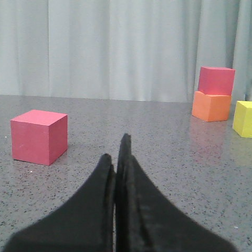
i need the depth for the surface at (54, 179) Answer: 0.336 m
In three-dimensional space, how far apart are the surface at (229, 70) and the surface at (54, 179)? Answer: 0.459 m
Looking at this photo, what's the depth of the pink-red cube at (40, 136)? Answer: 0.357 m
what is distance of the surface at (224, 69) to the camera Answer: 0.592 m
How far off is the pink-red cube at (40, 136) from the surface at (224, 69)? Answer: 0.441 m
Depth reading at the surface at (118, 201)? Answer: 0.103 m
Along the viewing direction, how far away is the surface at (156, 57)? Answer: 0.751 m
